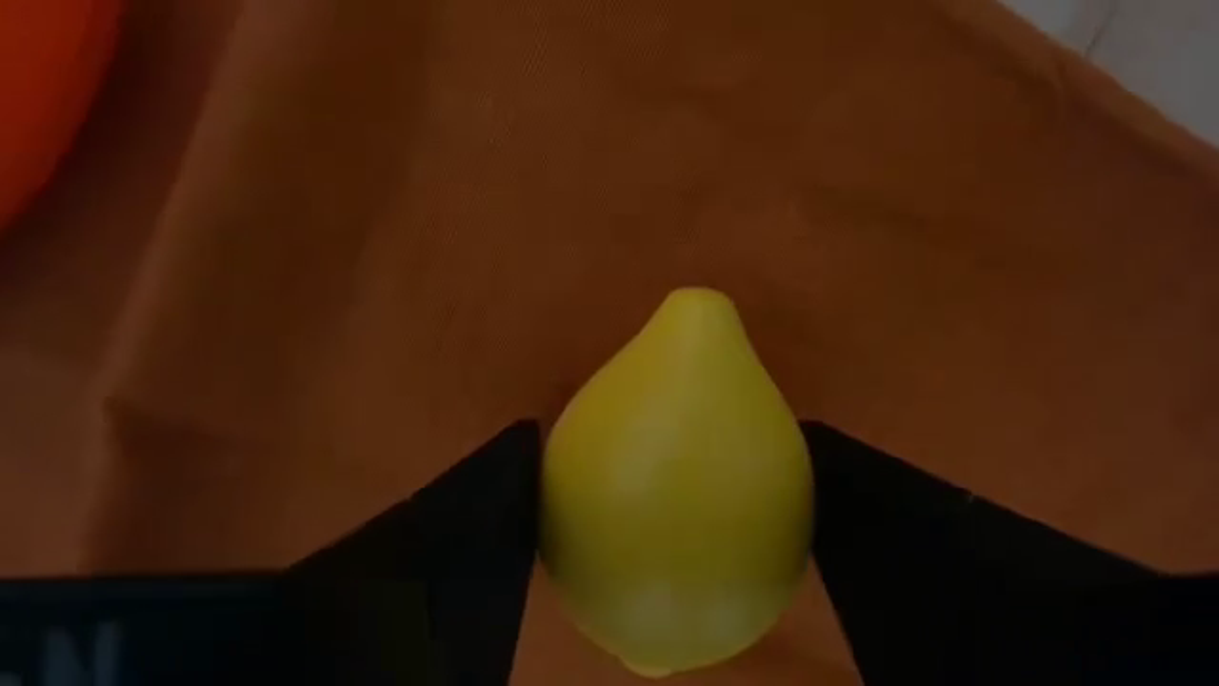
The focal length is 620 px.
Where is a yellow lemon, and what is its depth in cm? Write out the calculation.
Location: (675, 465)
Edges: (602, 370), (751, 642)
Span in pixels = √((751 − 602)² + (642 − 370)²) = 310 px
Physical span ≈ 4.7 cm
Distance = focal length × physical span ÷ span in pixels = 620 × 4.7 ÷ 310 = 9.4 cm
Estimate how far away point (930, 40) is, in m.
0.102
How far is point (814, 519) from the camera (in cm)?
9.6
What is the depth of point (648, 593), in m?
0.088
